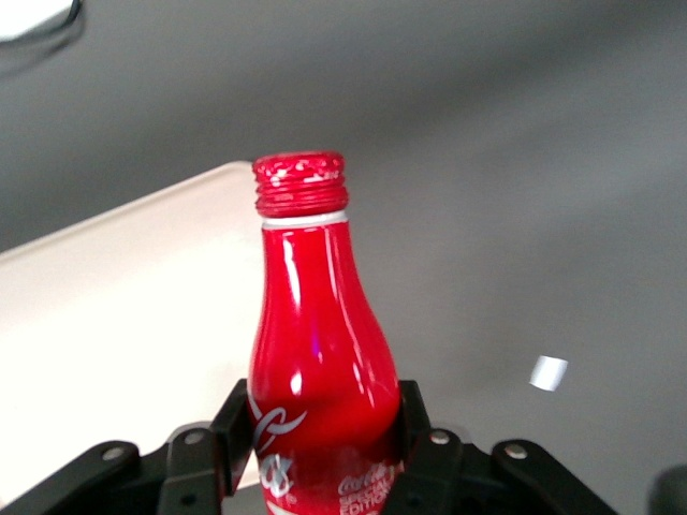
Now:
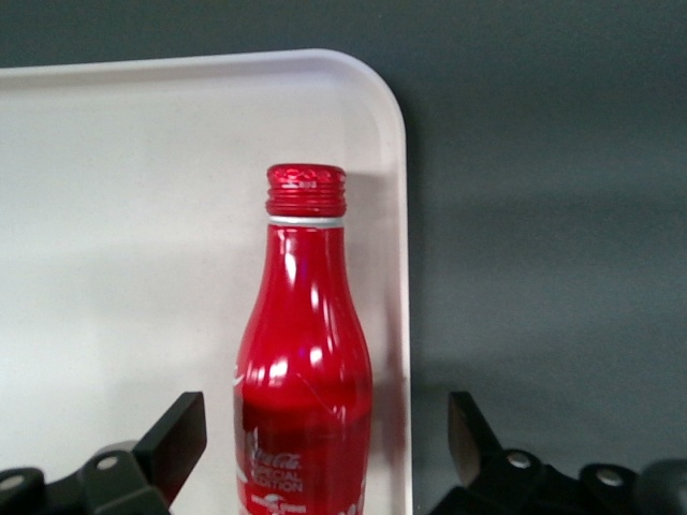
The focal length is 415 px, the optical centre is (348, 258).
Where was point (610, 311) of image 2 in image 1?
[421, 239]
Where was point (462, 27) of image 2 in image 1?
[295, 118]
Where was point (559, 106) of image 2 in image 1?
[358, 142]
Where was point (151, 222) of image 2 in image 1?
[172, 267]
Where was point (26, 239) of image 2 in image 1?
[111, 296]
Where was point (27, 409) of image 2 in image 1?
[139, 385]
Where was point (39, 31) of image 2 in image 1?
[86, 187]
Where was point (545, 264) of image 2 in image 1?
[379, 225]
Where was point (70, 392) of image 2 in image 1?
[158, 369]
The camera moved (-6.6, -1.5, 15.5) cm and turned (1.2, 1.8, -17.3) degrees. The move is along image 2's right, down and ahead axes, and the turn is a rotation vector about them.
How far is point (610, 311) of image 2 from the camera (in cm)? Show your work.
In image 1: (421, 239)
Lens distortion: small
Corrected for the turn = (421, 239) rotated by (-1.2, -1.8, 17.3) degrees = (409, 268)
Shift in x = 409 - 610 = -201 px
Pixels from centre = 409 - 348 = 61 px
Depth = (focal length * move right - pixels from centre * move ahead) / shift = (415 * (-6.6) - 61 * 15.5) / (-201) = (-2739 - 945.5) / (-201) = -3684.5 / (-201) = 18.3 cm
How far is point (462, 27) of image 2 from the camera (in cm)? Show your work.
In image 1: (295, 118)
Lens distortion: small
Corrected for the turn = (295, 118) rotated by (-1.2, -1.8, 17.3) degrees = (325, 116)
Shift in x = 325 - 462 = -137 px
Pixels from centre = 325 - 348 = -23 px
Depth = (focal length * move right - pixels from centre * move ahead) / shift = (415 * (-6.6) - (-23) * 15.5) / (-137) = (-2739 - (-356.5)) / (-137) = -2382.5 / (-137) = 17.4 cm
